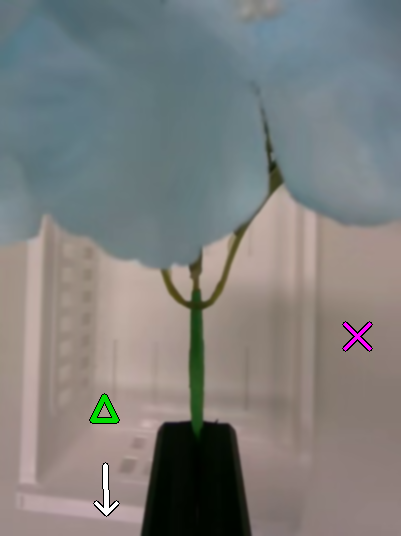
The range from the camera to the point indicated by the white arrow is 280 millimetres.
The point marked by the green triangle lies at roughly 394 millimetres from the camera.
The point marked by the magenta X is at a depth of 375 millimetres.
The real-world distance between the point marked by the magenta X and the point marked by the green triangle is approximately 310 millimetres.
